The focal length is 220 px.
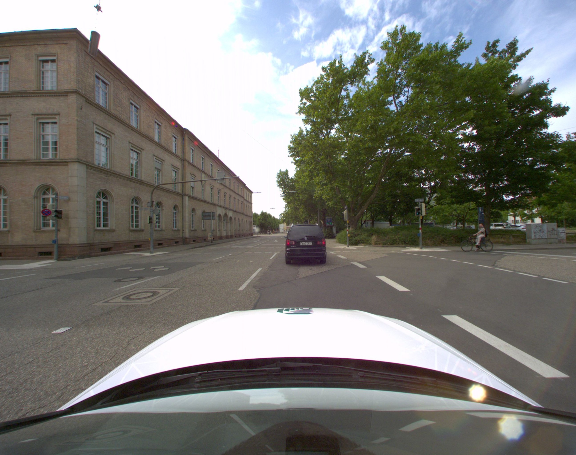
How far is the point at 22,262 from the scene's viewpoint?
490 inches

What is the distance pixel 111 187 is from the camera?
1559 centimetres

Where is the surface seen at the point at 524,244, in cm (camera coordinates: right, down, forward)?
(1667, 127, 1548)

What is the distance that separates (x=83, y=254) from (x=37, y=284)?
854cm

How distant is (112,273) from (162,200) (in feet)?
50.7

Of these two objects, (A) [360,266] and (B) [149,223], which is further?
(B) [149,223]

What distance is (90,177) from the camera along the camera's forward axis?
1401cm

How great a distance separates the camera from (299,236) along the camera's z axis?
842cm

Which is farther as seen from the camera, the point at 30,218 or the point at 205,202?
the point at 205,202

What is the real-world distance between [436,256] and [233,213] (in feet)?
131

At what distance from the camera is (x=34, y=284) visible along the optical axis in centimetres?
648

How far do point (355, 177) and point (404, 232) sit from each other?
5923 millimetres

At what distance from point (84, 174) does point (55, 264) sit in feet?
18.7

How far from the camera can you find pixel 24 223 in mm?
13151

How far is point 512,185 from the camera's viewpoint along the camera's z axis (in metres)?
17.1

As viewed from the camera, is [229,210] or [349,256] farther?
[229,210]

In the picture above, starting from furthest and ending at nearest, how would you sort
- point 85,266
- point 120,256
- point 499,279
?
point 120,256 > point 85,266 > point 499,279

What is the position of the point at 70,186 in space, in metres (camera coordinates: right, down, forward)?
(-13.42, -2.36, 13.07)

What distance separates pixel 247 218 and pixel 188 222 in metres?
35.0

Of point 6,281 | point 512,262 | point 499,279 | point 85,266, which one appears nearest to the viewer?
point 499,279

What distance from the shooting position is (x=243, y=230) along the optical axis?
54.9 meters

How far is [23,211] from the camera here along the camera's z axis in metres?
13.2

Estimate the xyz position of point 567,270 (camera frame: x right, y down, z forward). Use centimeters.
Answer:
(863, 138, 674)
